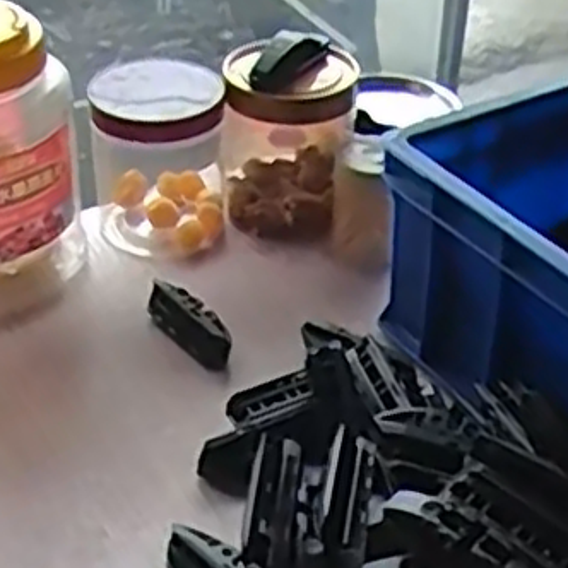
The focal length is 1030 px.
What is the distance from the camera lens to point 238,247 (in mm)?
681

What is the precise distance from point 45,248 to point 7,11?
0.141m

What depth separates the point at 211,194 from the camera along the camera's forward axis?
690mm

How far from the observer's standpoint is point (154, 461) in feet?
1.710

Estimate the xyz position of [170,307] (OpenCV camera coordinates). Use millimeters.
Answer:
(-68, 14, 614)

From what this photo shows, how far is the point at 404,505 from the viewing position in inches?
16.99

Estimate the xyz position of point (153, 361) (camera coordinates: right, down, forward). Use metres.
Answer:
(-0.075, 0.045, 0.588)

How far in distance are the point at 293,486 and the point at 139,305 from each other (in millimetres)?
179

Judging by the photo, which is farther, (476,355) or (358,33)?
(358,33)

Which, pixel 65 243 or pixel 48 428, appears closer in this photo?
pixel 48 428

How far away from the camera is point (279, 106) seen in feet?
2.073

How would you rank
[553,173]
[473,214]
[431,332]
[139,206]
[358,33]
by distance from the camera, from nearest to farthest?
1. [473,214]
2. [431,332]
3. [553,173]
4. [139,206]
5. [358,33]

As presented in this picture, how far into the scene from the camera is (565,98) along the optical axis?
0.591m

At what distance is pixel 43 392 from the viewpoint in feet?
1.814

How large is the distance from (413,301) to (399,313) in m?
0.021

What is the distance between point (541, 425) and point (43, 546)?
0.235m

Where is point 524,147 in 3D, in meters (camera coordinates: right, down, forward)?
(0.136, -0.077, 0.591)

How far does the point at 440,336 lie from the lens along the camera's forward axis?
55.4 centimetres

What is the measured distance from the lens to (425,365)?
57.2 cm

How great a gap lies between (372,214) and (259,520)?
25.2 cm

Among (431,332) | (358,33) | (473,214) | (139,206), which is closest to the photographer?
(473,214)

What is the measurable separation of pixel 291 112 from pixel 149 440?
0.223 meters

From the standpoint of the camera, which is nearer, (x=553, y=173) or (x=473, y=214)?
(x=473, y=214)
